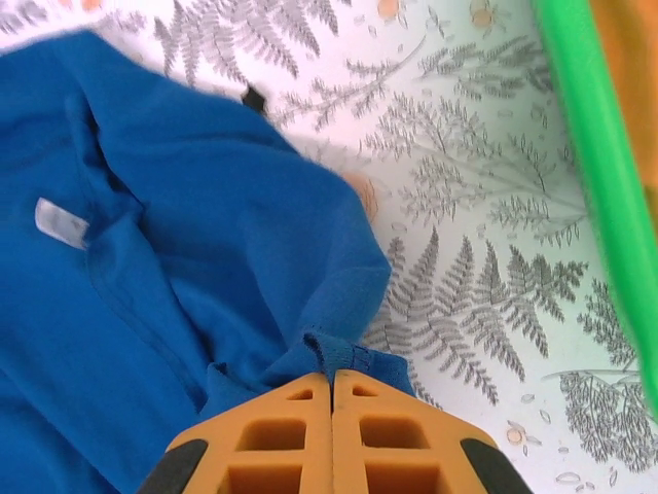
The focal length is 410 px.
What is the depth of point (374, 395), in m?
0.079
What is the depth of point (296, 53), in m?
0.265
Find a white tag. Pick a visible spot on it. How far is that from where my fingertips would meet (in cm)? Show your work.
Where the fingertips would meet: pixel (332, 394), depth ~ 9.4 cm
White tag: pixel (56, 221), depth ~ 24.4 cm
Ahead = object depth - fingertip depth = 24.4 - 9.4 = 15.0 cm
Right of the fingertips ~ -16.7 cm
Down from the fingertips ~ -4.9 cm
Straight-line distance = sqrt(ahead**2 + right**2 + down**2) = sqrt(15.0**2 + (-16.7)**2 + (-4.9)**2) = 23.0 cm
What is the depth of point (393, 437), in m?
0.074
